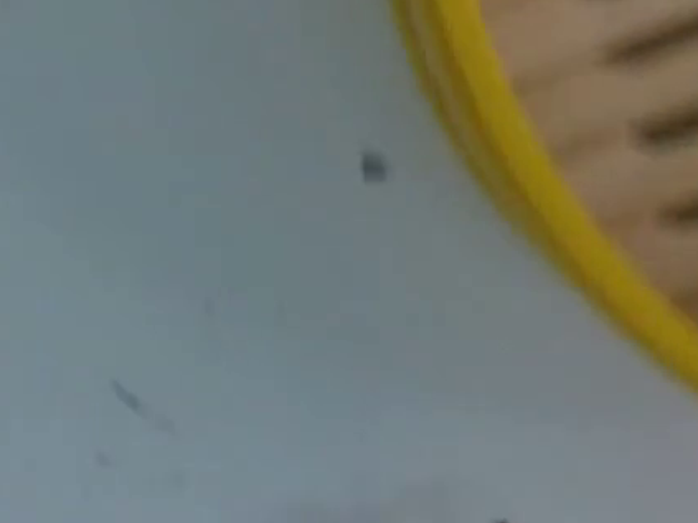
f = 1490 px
[request] Is the camera closer to the point at x=358, y=324 than to the point at x=603, y=114?
[reply] no
[request] Find the depth of the point at x=144, y=37. No need to be exact.
[reply] 0.24 metres
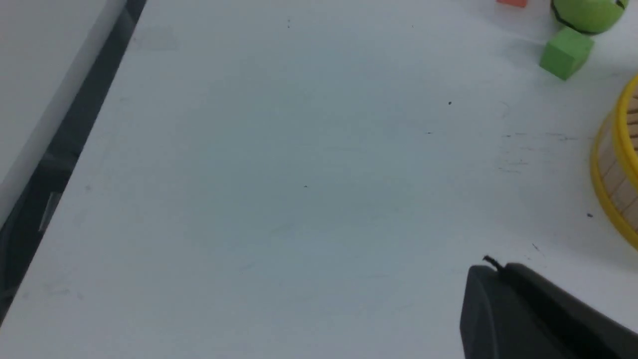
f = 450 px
[request] Is the camera closer to the point at x=545, y=259 than to the point at x=414, y=155?
[reply] yes
[request] Find the depth of the point at x=413, y=339. No need to be exact.
[reply] 0.37 metres
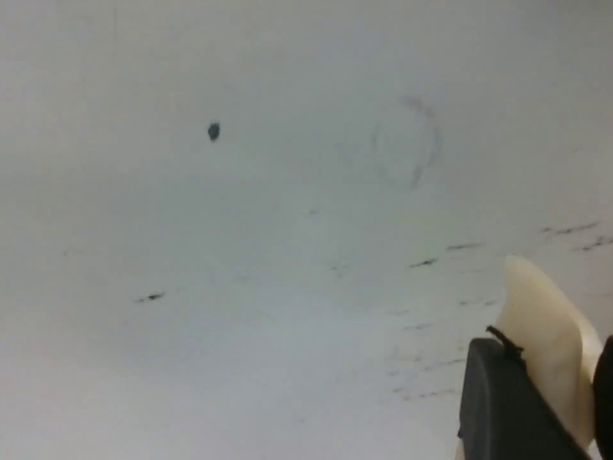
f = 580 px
[request] Is the camera closer to the point at x=296, y=379 than to the point at x=162, y=87?
[reply] no
[request] Find the depth of the point at x=74, y=320. No need to be exact.
[reply] 0.16 metres
